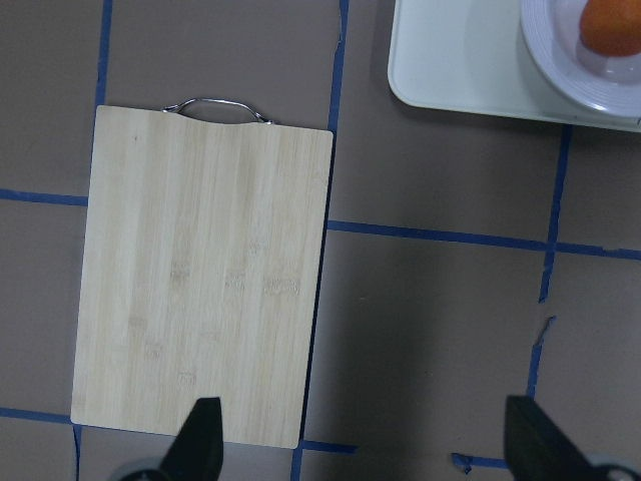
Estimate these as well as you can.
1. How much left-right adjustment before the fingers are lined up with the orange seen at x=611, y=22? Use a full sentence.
The side offset from the fingertips to the orange seen at x=611, y=22 works out to 24.9 cm to the right.
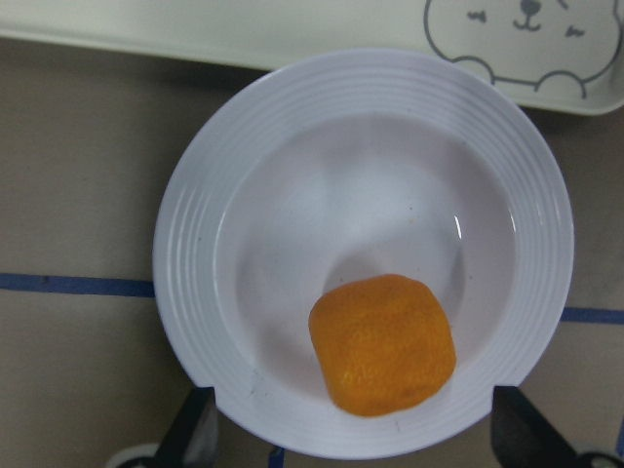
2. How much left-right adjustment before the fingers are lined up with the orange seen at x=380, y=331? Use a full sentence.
The side offset from the fingertips to the orange seen at x=380, y=331 works out to 2.2 cm to the right.
